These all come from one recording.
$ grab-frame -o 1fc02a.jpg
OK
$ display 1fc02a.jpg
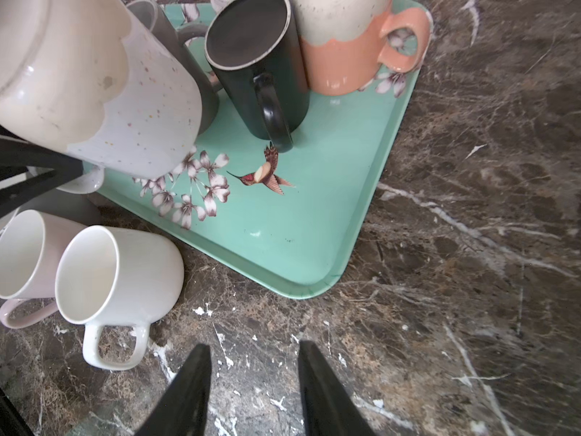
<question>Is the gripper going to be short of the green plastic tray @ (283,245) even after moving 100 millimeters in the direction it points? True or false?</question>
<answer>true</answer>
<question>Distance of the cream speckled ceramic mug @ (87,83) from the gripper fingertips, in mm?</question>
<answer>137 millimeters</answer>
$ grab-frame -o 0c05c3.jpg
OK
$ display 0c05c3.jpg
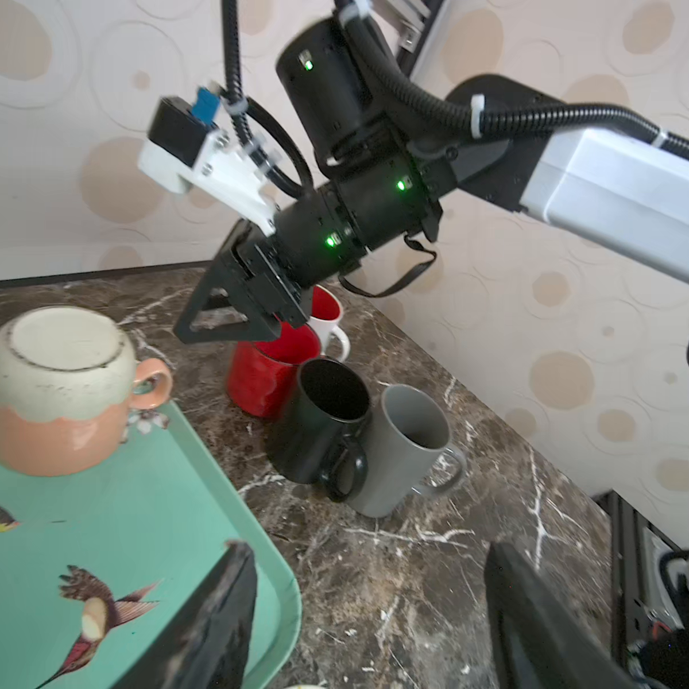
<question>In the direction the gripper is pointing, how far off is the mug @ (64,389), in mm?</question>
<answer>157 millimeters</answer>
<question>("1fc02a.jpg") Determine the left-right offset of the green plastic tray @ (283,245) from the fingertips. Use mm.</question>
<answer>31 millimeters to the right</answer>
